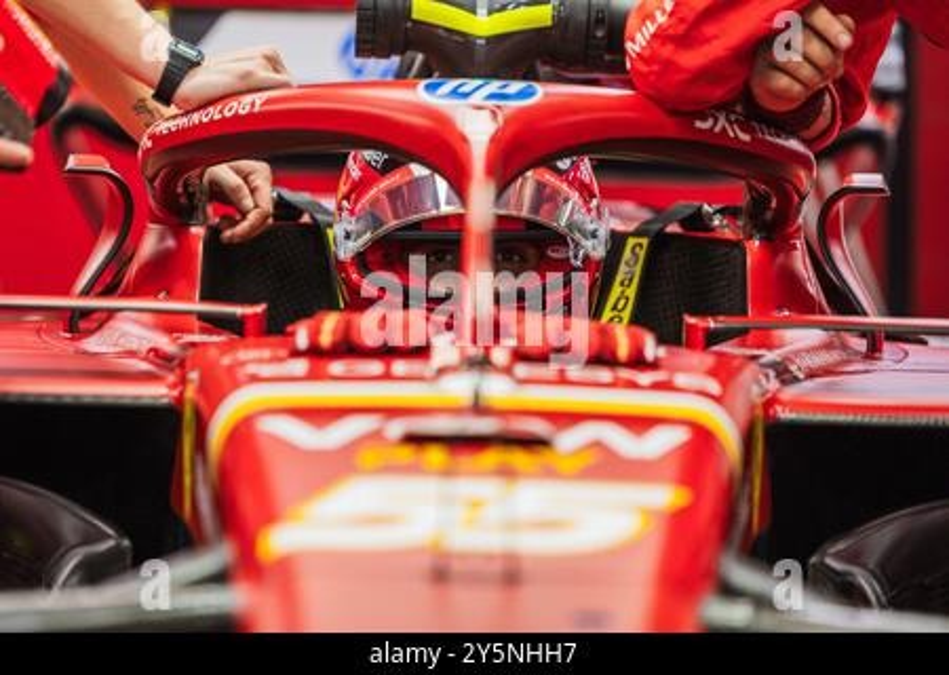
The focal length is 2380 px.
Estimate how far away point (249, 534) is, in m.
1.62
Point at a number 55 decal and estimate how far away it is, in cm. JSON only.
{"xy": [473, 517], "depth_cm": 158.7}
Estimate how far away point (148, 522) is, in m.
2.00
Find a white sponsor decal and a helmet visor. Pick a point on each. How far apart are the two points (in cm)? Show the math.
White sponsor decal: pixel (562, 437), depth ≈ 164.9 cm
Helmet visor: pixel (446, 201), depth ≈ 225.0 cm
Offset across the image ≈ 21.6 cm
Depth offset = 225.0 − 164.9 = 60.1 cm
Distance = √(offset across the image² + depth offset²) = √(21.6² + 60.1²) = 63.9 cm
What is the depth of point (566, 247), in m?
2.32
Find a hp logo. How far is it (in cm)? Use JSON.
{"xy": [479, 91], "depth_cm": 202.0}
